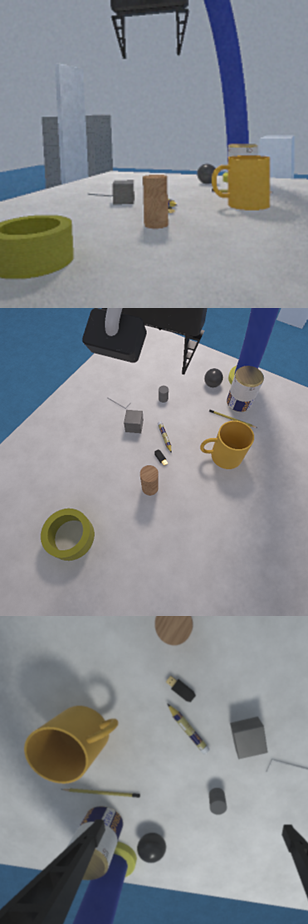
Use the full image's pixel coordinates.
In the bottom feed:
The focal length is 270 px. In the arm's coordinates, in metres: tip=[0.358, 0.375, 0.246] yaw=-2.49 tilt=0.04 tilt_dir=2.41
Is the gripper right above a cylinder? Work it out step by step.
Cylinder: pixel (173, 624)
Where the gripper would land: (195, 698)
Gap right in the image ~ -0.025 m
Gap up in the image ~ 0.104 m
Image right, in the arm's axes = (cos(yaw), sin(yaw)) = (cos(-2.49), sin(-2.49)) = (-0.795, -0.606)
Image up, in the arm's axes = (-sin(yaw), cos(yaw)) = (0.606, -0.795)
Move = gap right * image right + gap up * image up = -0.025 * (-0.795, -0.606) + 0.104 * (0.606, -0.795) = (0.083, -0.068) m
Target = tip + move = (0.358, 0.375) + (0.083, -0.068) = (0.441, 0.307) m
Distance to move = sqrt(0.083**2 + (-0.068)**2) = 0.107 m
Lined up (within 0.02 m)? 0.107 >= 0.02, so no
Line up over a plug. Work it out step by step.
Plug: pixel (181, 689)
Where the gripper would land: (195, 698)
Gap right in the image ~ -0.021 m
Gap up in the image ~ 0.016 m
Image right, in the arm's axes = (cos(yaw), sin(yaw)) = (cos(-2.49), sin(-2.49)) = (-0.795, -0.606)
Image up, in the arm's axes = (-sin(yaw), cos(yaw)) = (0.606, -0.795)
Move = gap right * image right + gap up * image up = -0.021 * (-0.795, -0.606) + 0.016 * (0.606, -0.795) = (0.026, 0.000) m
Target = tip + move = (0.358, 0.375) + (0.026, 0.000) = (0.384, 0.375) m
Distance to move = sqrt(0.026**2 + 0.000**2) = 0.026 m
Lined up to begin with (within 0.02 m)? 0.026 >= 0.02, so no
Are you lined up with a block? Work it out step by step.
Block: pixel (249, 737)
Where the gripper would land: (195, 698)
Gap right in the image ~ 0.081 m
Gap up in the image ~ -0.045 m
Image right, in the arm's axes = (cos(yaw), sin(yaw)) = (cos(-2.49), sin(-2.49)) = (-0.795, -0.606)
Image up, in the arm's axes = (-sin(yaw), cos(yaw)) = (0.606, -0.795)
Move = gap right * image right + gap up * image up = 0.081 * (-0.795, -0.606) + (-0.045) * (0.606, -0.795) = (-0.092, -0.013) m
Target = tip + move = (0.358, 0.375) + (-0.092, -0.013) = (0.266, 0.362) m
Distance to move = sqrt((-0.092)**2 + (-0.013)**2) = 0.093 m
Lined up (within 0.02 m)? 0.093 >= 0.02, so no
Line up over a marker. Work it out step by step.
Marker: pixel (189, 730)
Where the gripper would land: (195, 698)
Gap right in the image ~ -0.009 m
Gap up in the image ~ -0.048 m
Image right, in the arm's axes = (cos(yaw), sin(yaw)) = (cos(-2.49), sin(-2.49)) = (-0.795, -0.606)
Image up, in the arm's axes = (-sin(yaw), cos(yaw)) = (0.606, -0.795)
Move = gap right * image right + gap up * image up = -0.009 * (-0.795, -0.606) + (-0.048) * (0.606, -0.795) = (-0.022, 0.044) m
Target = tip + move = (0.358, 0.375) + (-0.022, 0.044) = (0.336, 0.419) m
Distance to move = sqrt((-0.022)**2 + 0.044**2) = 0.049 m
Lined up to begin with (within 0.02 m)? 0.049 >= 0.02, so no
